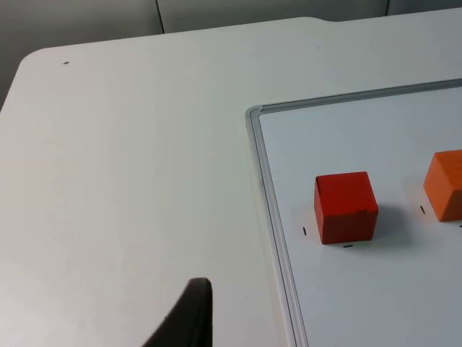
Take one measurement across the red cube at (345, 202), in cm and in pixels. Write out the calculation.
Real size ≈ 6.8 cm
Opposite edges: (342, 173), (349, 241)
Apparent size = sqrt((349 - 342)^2 + (241 - 173)^2) = 68 px
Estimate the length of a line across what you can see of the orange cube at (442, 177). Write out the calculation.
Real size ≈ 7.1 cm
Opposite edges: (442, 151), (442, 222)
Apparent size = 222 - 151 = 71 px
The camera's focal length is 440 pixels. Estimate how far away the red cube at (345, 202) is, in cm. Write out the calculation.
Depth = focal length * real size / apparent size = 440 * 6.8 / 68 = 44.0 cm
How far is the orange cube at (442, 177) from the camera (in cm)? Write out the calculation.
Depth = focal length * real size / apparent size = 440 * 7.1 / 71 = 44.0 cm
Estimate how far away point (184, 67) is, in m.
0.685
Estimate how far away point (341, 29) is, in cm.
71.9
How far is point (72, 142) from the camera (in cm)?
58.9
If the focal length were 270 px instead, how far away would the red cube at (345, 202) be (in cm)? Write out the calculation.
Depth = focal length * real size / apparent size = 270 * 6.8 / 68 = 27.0 cm
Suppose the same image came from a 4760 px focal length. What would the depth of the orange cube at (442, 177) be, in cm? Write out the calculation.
Depth = focal length * real size / apparent size = 4760 * 7.1 / 71 = 476.0 cm
